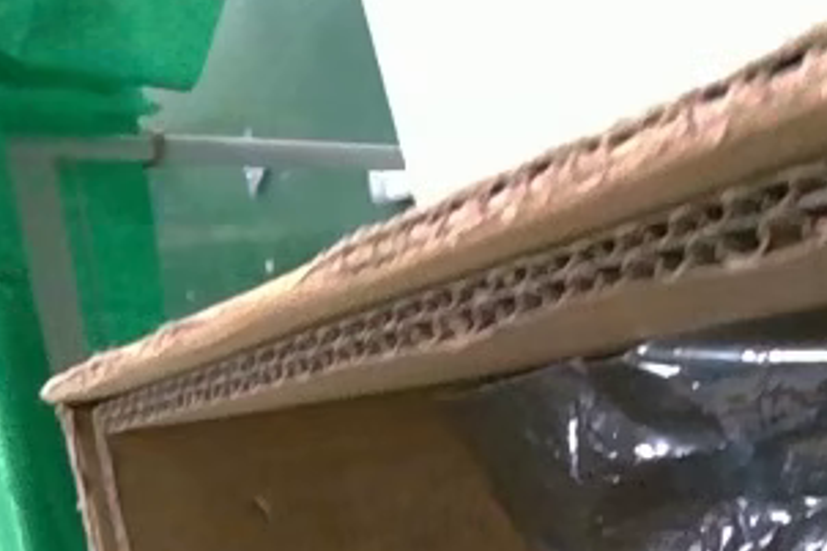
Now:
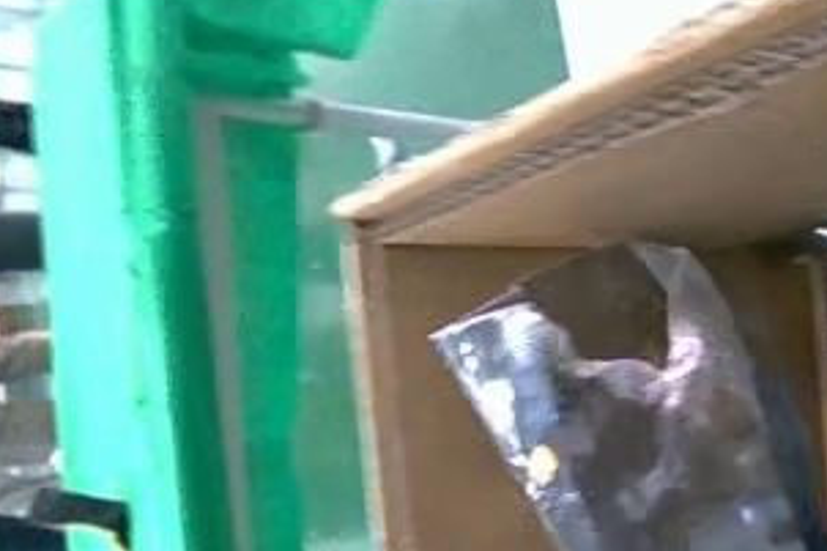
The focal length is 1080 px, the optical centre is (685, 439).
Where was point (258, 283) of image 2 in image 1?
[116, 331]
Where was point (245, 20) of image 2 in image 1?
[61, 57]
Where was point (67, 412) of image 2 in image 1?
out of view
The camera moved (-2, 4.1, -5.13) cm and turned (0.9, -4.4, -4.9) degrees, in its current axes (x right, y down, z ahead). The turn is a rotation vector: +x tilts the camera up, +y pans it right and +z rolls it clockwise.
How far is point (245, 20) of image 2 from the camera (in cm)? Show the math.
Same point in image 1: (61, 57)
Lens distortion: too large to triangulate
Estimated depth ≈ 105.1 cm
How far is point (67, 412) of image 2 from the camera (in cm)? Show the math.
Same point in image 1: out of view, so can't triangulate
Estimated depth ≈ 137.5 cm
